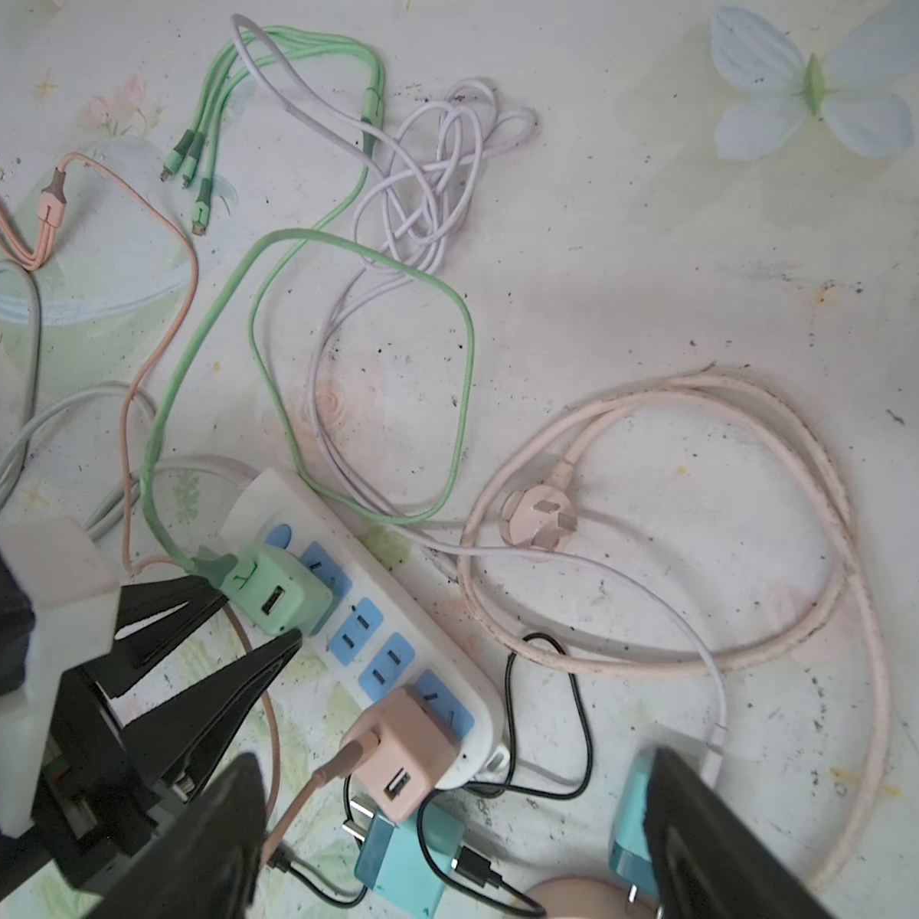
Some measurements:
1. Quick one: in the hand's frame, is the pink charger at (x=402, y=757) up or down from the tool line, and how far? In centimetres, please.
down by 10
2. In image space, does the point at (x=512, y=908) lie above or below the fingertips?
Below.
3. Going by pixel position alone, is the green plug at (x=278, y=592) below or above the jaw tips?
Above.
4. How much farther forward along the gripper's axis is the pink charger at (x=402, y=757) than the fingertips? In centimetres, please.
8
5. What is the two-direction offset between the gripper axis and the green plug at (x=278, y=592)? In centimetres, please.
left by 8 / down by 6
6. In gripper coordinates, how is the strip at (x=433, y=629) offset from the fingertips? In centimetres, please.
left by 1 / down by 10 / forward by 15
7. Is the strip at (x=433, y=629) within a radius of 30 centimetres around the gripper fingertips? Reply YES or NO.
YES.
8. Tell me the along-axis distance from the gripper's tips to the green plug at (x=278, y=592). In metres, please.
0.13
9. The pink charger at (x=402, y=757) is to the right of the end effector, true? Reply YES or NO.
NO.
